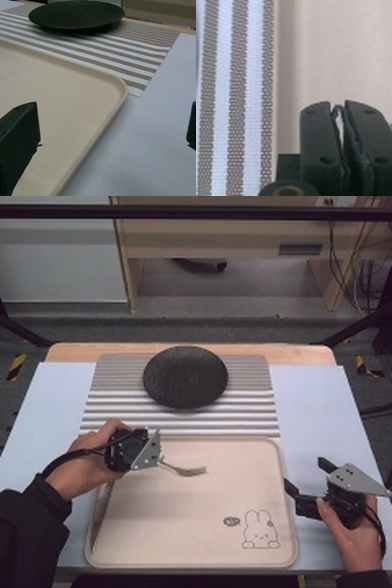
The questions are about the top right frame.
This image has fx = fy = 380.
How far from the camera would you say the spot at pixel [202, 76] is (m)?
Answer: about 0.221 m
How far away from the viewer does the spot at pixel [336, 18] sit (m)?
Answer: about 0.174 m
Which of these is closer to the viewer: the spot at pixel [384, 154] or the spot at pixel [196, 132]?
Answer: the spot at pixel [384, 154]
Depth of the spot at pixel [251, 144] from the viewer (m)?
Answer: about 0.193 m
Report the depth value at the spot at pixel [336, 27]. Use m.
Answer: about 0.173 m
